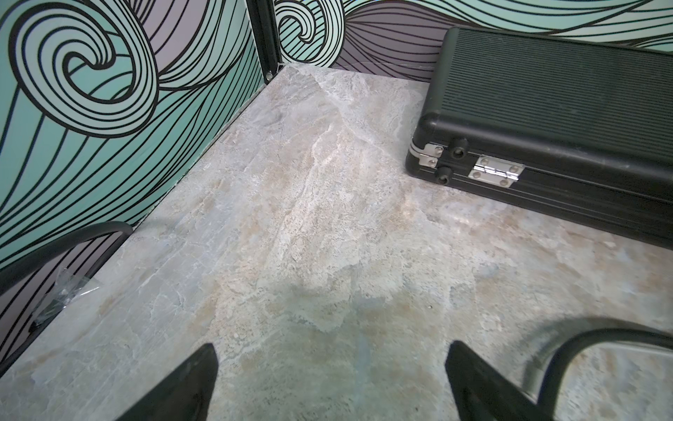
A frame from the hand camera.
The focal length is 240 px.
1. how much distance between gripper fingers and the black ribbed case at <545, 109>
From the fingertips, the distance to the black ribbed case at <545, 109> comes to 9.5 in.
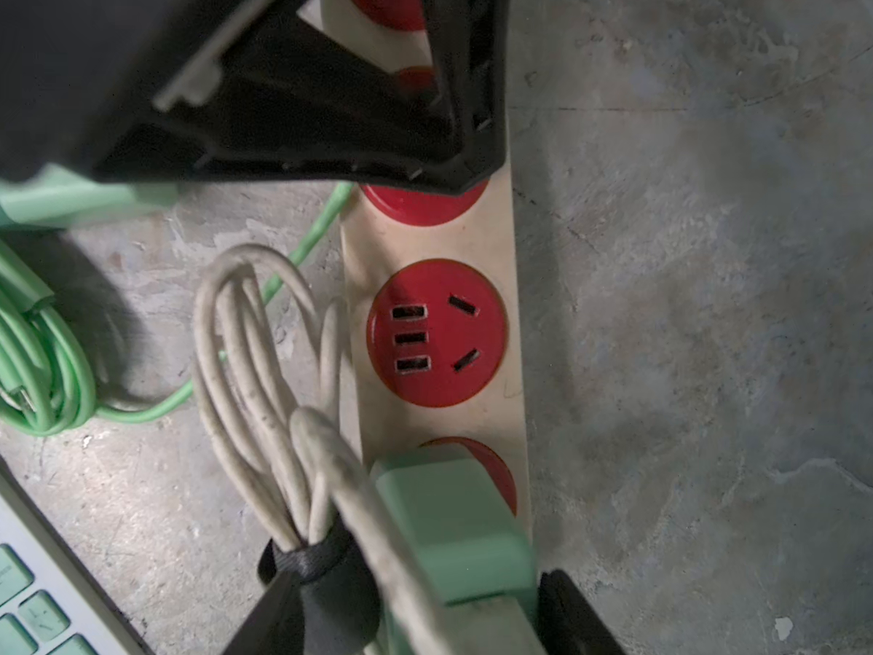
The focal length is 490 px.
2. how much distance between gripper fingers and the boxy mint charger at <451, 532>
From the fingertips, the distance to the boxy mint charger at <451, 532> comes to 0.9 in.
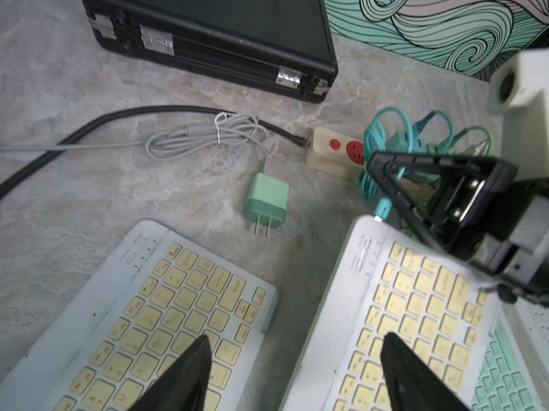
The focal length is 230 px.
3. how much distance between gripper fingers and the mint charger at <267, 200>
From the fingertips, the distance to the mint charger at <267, 200> comes to 6.4 in.
